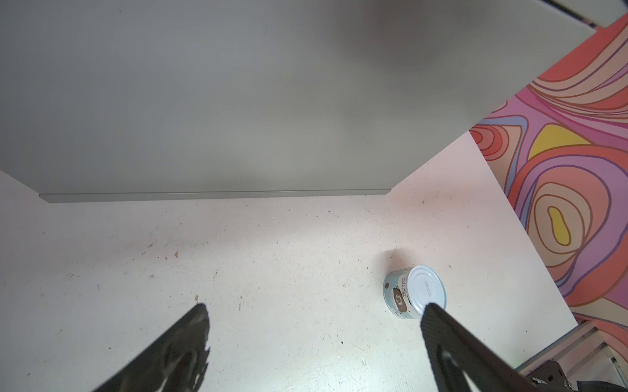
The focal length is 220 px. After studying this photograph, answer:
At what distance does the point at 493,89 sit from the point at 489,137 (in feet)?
1.954

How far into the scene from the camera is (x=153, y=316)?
0.887ft

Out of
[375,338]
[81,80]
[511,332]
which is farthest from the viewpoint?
[511,332]

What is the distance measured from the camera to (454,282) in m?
0.441

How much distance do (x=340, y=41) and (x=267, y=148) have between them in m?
0.138

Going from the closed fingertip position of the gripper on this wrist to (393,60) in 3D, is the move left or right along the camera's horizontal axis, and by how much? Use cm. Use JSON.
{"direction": "right", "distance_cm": 6.6}

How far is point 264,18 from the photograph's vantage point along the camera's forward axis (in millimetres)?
143

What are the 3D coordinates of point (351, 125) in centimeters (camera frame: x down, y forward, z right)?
(-7.2, 25.3, 4.0)

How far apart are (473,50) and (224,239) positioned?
1.180 feet

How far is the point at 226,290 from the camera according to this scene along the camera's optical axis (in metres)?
0.307

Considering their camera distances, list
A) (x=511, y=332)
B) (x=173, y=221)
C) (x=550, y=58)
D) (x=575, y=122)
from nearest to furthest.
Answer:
1. (x=550, y=58)
2. (x=173, y=221)
3. (x=511, y=332)
4. (x=575, y=122)

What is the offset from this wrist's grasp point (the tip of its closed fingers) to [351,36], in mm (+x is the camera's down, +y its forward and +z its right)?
(-159, 68, 27)

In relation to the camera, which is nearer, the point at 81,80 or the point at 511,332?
the point at 81,80

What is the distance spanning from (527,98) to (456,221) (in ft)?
1.370

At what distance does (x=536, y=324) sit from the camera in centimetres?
46.7

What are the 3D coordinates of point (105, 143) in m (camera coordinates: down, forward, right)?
(-0.044, 0.214, -0.207)

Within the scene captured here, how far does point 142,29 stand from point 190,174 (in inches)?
6.90

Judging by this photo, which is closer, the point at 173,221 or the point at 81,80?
the point at 81,80

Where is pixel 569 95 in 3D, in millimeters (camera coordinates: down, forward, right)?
(-221, 537, 622)

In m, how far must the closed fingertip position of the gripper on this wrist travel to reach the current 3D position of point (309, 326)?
0.265

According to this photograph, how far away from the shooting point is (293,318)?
320 millimetres

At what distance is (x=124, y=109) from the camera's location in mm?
184

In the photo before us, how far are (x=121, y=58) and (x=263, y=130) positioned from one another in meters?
0.118

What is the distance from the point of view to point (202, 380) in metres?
0.258

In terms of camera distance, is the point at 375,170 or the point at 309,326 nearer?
the point at 309,326

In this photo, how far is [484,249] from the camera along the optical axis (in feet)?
1.664

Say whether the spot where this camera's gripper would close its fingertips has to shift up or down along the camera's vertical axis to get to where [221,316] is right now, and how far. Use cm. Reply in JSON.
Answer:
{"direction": "down", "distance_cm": 10.5}
